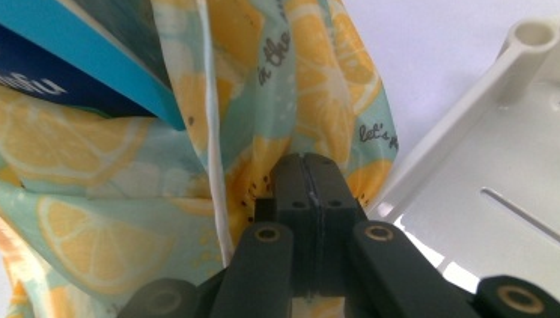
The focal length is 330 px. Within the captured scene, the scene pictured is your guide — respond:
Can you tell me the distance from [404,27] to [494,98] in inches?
2.77

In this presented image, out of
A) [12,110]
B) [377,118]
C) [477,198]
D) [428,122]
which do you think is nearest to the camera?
[12,110]

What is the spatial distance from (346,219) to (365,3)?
0.171 m

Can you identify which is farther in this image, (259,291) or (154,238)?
(154,238)

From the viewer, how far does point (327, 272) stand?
3.15 inches

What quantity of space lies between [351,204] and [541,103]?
128mm

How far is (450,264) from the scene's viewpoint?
0.135 m

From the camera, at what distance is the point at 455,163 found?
149 millimetres

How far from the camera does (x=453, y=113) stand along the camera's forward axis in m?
0.125

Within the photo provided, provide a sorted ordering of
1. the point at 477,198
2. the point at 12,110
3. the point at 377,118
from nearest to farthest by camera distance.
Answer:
the point at 12,110, the point at 377,118, the point at 477,198

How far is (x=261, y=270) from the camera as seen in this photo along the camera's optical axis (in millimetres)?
60

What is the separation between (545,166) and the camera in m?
0.139

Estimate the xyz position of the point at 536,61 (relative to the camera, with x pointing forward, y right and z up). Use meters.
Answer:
(0.130, 0.101, 0.038)

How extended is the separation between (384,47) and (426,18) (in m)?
0.029

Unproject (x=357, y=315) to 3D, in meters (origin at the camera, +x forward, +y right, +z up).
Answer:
(0.070, 0.017, -0.033)

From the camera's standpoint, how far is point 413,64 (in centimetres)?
17.9

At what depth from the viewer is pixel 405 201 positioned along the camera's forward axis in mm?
147

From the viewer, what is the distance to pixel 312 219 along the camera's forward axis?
0.256ft

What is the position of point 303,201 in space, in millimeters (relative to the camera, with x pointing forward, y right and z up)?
(80, 6, -10)

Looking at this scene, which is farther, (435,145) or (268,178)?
(435,145)

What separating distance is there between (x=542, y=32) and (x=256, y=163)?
123 mm

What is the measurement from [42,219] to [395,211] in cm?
13.4
